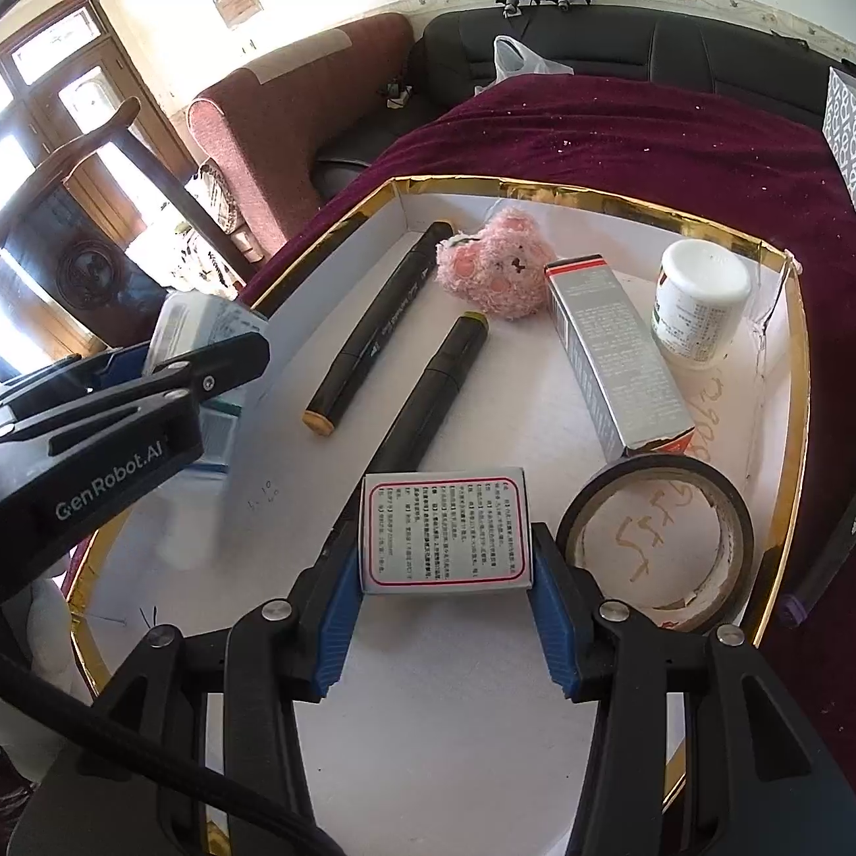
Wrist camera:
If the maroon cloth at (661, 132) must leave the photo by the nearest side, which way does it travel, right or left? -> Right.
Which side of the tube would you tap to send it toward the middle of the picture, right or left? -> Left.
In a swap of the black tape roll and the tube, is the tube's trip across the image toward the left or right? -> Right.
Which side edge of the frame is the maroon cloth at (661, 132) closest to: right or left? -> Right.
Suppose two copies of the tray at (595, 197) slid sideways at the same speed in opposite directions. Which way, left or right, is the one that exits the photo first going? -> Right.
